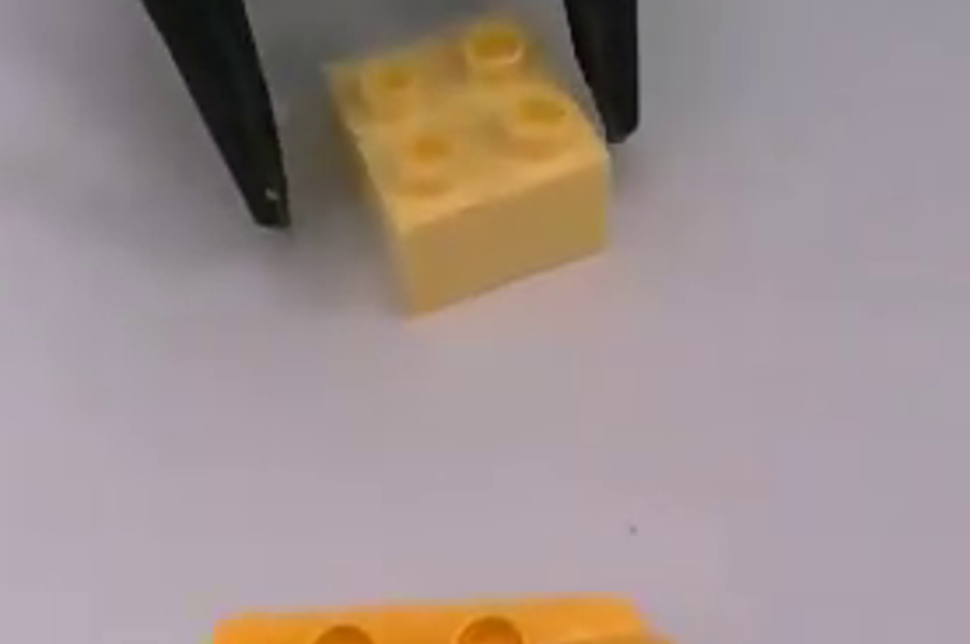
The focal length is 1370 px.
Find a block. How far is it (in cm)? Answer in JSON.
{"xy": [481, 155], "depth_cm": 19.2}
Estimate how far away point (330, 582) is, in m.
0.181
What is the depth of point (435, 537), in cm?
18.3
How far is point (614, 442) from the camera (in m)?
0.188
